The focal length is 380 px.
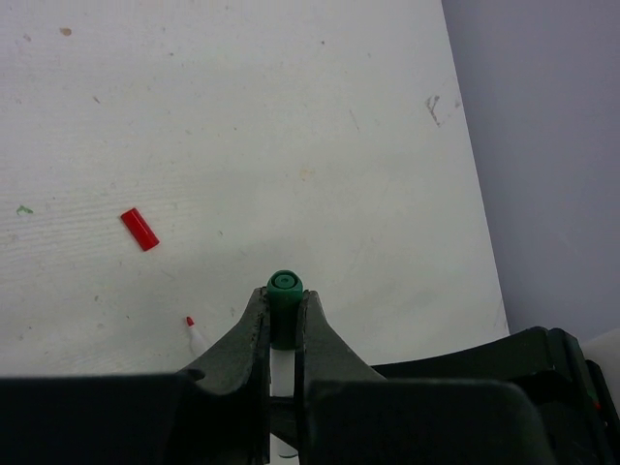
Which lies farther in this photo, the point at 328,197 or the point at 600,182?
the point at 600,182

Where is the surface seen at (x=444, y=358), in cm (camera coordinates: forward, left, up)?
(16.0, -5.4, -5.2)

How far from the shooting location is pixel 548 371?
0.130 metres

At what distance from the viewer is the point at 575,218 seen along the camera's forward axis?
1.839ft

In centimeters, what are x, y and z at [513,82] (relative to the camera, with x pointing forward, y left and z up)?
(58.5, -30.9, 23.9)

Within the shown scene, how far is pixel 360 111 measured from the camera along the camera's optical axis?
439 mm

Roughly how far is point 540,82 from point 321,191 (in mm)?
416

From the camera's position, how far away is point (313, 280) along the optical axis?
368 millimetres

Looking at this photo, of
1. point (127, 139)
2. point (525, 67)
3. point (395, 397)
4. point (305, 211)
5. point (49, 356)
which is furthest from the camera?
point (525, 67)

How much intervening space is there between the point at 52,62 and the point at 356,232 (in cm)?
29.5

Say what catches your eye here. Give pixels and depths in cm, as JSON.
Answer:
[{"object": "green cap", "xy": [285, 289], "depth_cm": 12.9}]

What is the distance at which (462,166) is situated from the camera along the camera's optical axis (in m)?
0.576

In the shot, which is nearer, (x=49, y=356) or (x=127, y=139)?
(x=49, y=356)

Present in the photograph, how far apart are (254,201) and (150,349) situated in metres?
0.145

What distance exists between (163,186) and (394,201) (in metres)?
0.275

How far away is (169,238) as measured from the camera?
0.284 m

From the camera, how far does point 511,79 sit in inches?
23.13

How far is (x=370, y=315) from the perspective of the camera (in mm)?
413
